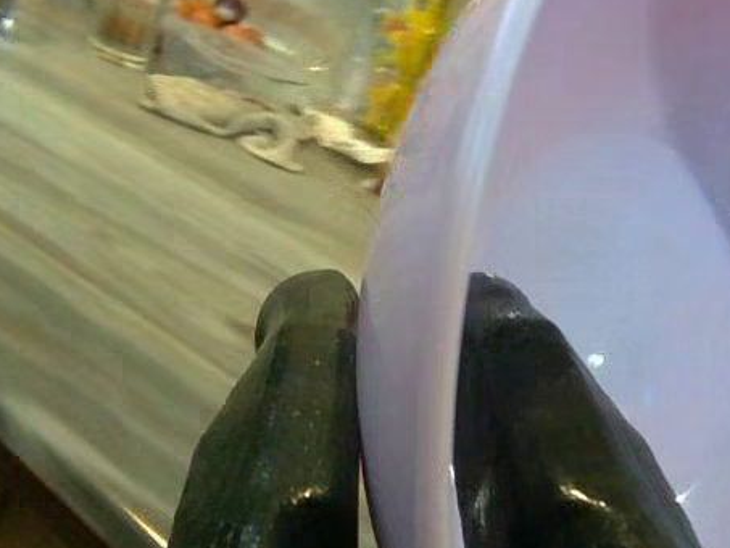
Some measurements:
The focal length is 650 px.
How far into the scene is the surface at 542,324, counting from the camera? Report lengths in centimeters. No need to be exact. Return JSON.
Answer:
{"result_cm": 7}
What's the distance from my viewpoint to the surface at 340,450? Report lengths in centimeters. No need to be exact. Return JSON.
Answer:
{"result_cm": 6}
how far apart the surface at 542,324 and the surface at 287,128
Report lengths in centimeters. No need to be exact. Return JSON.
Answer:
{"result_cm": 62}
